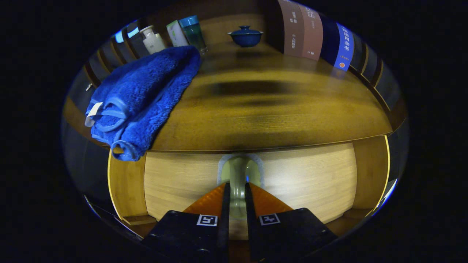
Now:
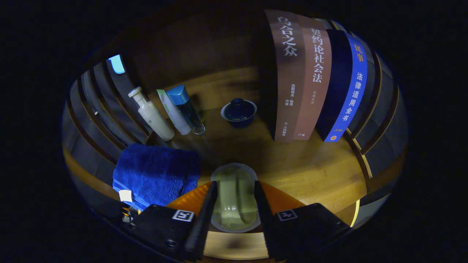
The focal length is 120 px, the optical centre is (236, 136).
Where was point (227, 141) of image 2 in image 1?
[232, 54]
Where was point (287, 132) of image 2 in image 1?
[296, 44]
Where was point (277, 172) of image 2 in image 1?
[294, 72]
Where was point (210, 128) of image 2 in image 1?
[212, 51]
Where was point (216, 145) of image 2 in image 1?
[219, 57]
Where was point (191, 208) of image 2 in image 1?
on the gripper
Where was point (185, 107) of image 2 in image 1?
[193, 28]
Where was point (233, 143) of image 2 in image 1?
[239, 55]
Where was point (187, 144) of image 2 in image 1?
hidden
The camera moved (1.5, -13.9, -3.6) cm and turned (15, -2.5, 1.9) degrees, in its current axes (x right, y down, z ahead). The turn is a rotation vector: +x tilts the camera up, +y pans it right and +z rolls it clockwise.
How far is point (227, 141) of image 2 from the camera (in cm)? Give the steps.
In image 1: (232, 54)
Lens distortion: too large to triangulate
Depth by eye ≈ 25.2 cm
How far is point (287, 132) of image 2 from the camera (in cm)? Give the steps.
In image 1: (296, 44)
Lens distortion: too large to triangulate
Depth by eye ≈ 20.0 cm
